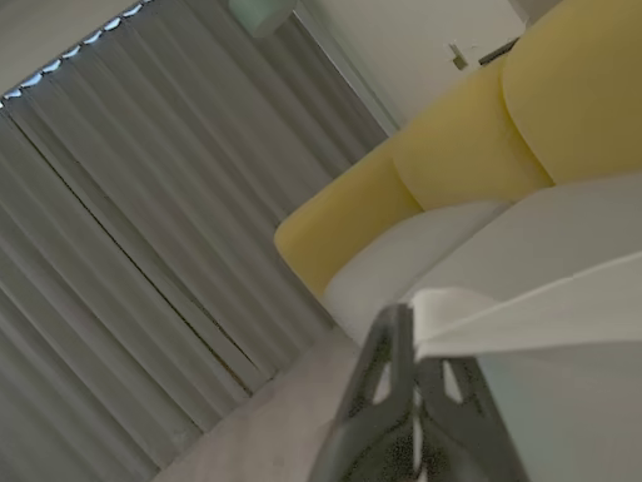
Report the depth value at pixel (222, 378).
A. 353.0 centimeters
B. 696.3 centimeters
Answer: A
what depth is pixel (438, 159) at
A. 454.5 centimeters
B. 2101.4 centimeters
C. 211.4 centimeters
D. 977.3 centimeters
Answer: C
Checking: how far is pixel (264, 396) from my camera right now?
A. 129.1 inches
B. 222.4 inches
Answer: A
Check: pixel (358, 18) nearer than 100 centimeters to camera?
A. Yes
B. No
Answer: B
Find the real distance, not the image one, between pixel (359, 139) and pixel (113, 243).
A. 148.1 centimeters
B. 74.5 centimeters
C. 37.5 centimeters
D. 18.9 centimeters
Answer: A
